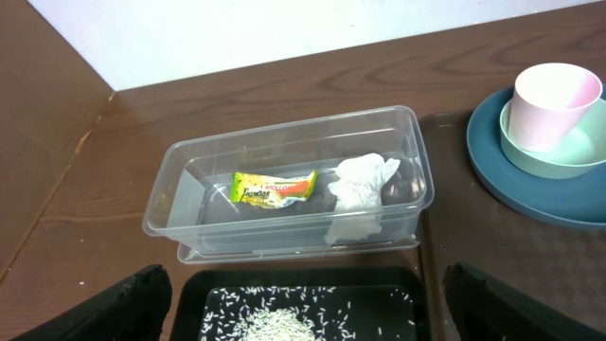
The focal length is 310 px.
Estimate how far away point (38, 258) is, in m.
0.493
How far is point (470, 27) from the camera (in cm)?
55.4
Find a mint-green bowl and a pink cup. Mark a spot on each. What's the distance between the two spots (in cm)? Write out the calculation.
Mint-green bowl: pixel (575, 146), depth ≈ 36.9 cm
Pink cup: pixel (559, 88), depth ≈ 35.0 cm
Offset across the image ≈ 7.4 cm
Depth offset = 36.9 − 35.0 = 1.9 cm
Straight-line distance = √(offset across the image² + depth offset²) = √(7.4² + 1.9²) = 7.6 cm
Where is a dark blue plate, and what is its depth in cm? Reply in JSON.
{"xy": [564, 203], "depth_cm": 34.2}
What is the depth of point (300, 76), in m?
0.595
